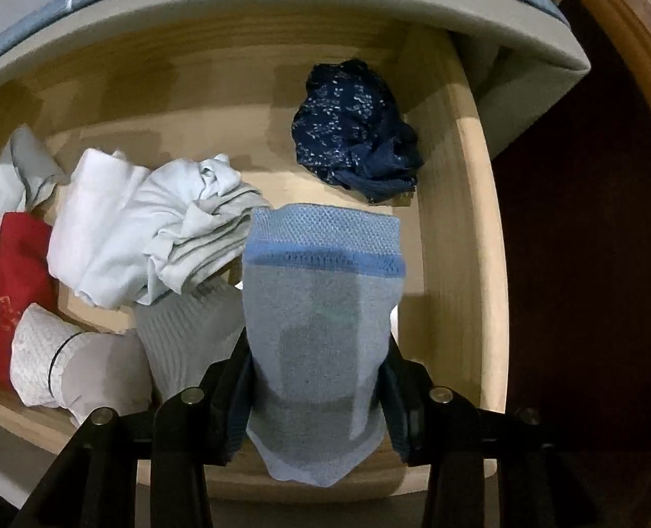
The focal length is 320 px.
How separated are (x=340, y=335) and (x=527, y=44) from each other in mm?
131

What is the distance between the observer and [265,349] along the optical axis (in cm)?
9.0

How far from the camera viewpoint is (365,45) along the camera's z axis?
0.21 metres

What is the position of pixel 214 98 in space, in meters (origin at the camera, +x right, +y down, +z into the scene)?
(-0.087, -0.131, 0.214)

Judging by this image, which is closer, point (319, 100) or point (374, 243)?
point (374, 243)

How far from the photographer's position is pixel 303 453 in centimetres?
9.8

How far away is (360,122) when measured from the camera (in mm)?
173

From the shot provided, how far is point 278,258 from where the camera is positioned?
0.08 meters

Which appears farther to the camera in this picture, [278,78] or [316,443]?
[278,78]

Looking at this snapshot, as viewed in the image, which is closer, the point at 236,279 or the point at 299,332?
the point at 299,332

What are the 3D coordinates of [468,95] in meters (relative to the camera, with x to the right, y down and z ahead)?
(0.080, -0.092, 0.143)

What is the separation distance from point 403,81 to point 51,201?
1.021ft

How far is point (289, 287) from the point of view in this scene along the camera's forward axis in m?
0.09

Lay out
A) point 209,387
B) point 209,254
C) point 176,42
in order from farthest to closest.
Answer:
point 176,42, point 209,254, point 209,387

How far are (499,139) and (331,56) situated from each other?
155 mm

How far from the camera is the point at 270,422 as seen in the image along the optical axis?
0.10 meters

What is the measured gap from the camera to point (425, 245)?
0.20 meters

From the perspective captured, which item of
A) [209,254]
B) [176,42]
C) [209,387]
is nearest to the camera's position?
[209,387]

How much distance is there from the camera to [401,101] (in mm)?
221

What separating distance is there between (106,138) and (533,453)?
0.32 metres

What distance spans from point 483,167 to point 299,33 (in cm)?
17.9

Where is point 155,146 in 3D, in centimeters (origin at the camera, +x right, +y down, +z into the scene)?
(-13.0, -9.0, 20.5)

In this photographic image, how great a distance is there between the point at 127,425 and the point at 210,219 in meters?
0.10
